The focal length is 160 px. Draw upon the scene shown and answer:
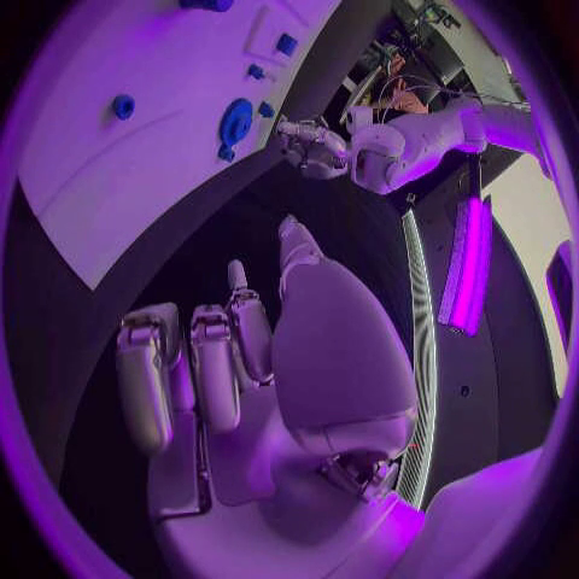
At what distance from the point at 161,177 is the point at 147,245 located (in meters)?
0.09

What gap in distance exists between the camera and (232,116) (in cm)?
16.1

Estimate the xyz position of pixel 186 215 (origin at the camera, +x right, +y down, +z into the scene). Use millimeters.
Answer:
(-176, -106, 248)

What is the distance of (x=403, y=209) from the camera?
2013 mm

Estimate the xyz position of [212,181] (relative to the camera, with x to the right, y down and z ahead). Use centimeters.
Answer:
(-13.4, -16.0, 26.0)

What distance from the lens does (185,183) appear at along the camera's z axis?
188 mm

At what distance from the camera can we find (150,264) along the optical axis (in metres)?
0.22

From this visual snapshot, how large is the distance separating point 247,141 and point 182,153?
0.16 metres

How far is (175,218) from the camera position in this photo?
8.82 inches

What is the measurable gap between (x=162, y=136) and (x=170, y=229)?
149 mm

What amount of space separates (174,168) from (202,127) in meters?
0.05

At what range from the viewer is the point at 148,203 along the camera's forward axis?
143mm

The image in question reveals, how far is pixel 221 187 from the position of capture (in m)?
0.31

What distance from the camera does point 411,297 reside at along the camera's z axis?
1.36 m

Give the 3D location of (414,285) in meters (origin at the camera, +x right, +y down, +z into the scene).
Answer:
(1.362, -0.032, 1.389)

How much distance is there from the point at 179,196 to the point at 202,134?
3.13 inches

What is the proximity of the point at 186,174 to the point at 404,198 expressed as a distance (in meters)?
2.81

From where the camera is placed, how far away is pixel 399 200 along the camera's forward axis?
1.99 metres
